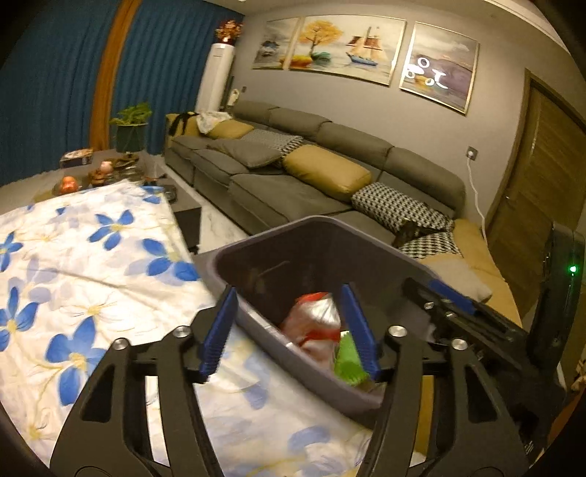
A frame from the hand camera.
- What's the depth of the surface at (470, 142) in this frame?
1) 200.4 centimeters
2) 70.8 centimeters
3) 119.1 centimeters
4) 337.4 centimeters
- 3) 119.1 centimeters
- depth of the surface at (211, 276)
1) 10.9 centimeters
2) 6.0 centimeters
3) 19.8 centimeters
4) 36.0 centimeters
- 3) 19.8 centimeters
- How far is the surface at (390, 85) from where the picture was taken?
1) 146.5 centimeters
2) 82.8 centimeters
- 1) 146.5 centimeters
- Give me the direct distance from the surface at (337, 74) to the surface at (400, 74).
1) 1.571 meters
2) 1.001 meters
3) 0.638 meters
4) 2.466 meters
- 3) 0.638 meters
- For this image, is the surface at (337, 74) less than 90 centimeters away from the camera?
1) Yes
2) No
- 2) No
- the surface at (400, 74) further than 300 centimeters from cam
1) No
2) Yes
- 1) No
